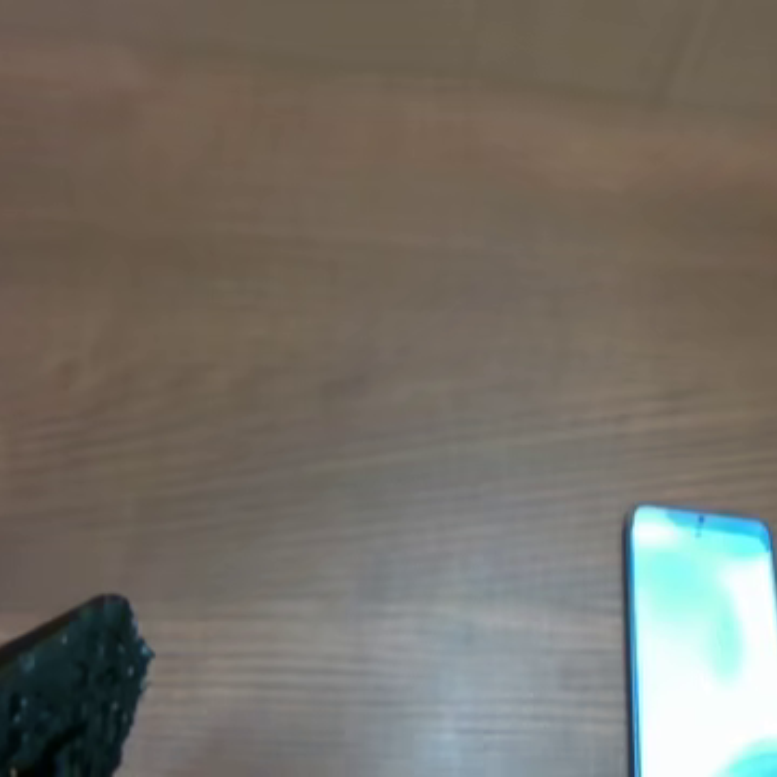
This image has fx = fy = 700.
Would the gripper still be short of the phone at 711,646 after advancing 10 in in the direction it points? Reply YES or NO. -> NO
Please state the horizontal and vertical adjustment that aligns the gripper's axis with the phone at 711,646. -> Move the gripper 0.105 m to the right and 0.177 m down.
